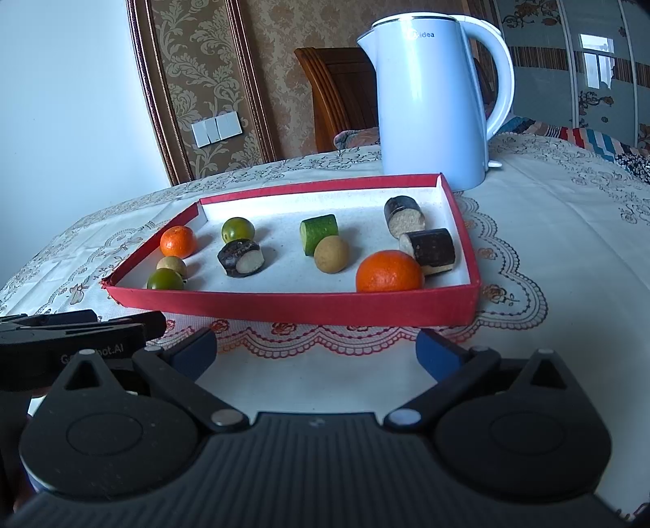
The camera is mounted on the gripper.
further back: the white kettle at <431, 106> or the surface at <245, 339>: white kettle at <431, 106>
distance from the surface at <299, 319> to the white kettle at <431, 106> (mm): 286
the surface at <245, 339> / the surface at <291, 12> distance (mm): 1355
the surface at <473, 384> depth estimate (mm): 67
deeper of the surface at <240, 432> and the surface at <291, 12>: surface at <291, 12>
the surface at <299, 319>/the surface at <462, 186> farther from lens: surface at <462, 186>
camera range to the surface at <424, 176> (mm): 299
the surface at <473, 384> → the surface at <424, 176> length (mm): 271
